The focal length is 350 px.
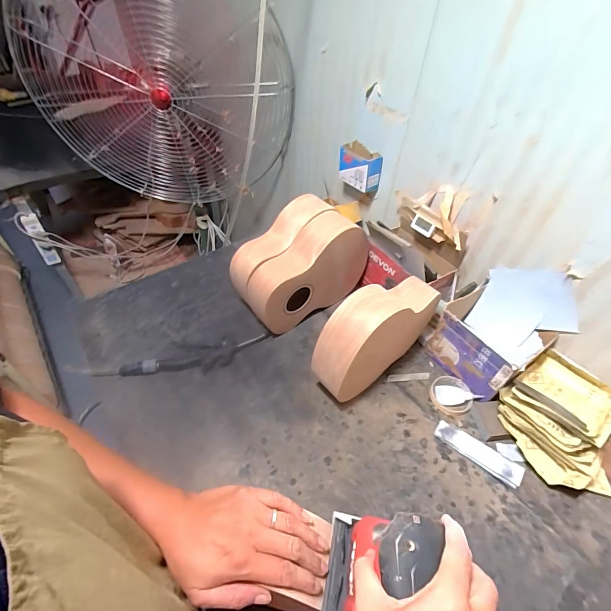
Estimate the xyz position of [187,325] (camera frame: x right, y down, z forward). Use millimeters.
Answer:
(-279, 47, 823)

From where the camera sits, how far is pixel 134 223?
1.837m

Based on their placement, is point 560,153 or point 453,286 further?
point 453,286

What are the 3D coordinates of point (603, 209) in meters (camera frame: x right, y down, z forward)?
(0.464, -0.150, 0.544)

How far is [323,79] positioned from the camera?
39.49 inches

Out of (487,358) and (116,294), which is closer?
(487,358)

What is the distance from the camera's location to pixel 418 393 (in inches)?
29.05

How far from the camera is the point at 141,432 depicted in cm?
64.8

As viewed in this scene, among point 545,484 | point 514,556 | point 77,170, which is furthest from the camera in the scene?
point 77,170

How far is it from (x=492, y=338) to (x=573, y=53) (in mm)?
505

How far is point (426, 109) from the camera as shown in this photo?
0.738 metres

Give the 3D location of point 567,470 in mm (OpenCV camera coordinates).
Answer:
(463, 291, 617)

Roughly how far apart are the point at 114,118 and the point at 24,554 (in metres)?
1.734

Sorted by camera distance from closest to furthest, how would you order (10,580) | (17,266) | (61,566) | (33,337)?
(10,580) < (61,566) < (33,337) < (17,266)

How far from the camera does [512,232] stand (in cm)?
68.5

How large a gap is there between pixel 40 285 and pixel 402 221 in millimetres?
2049

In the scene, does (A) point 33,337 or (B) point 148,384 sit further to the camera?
(A) point 33,337

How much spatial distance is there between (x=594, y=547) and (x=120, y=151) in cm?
149.3

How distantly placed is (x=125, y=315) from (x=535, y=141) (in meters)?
0.895

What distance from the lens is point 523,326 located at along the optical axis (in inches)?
28.26

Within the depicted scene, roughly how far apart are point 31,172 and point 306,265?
1.175 m

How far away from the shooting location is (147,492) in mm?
366

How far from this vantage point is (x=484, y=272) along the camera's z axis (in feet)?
2.526
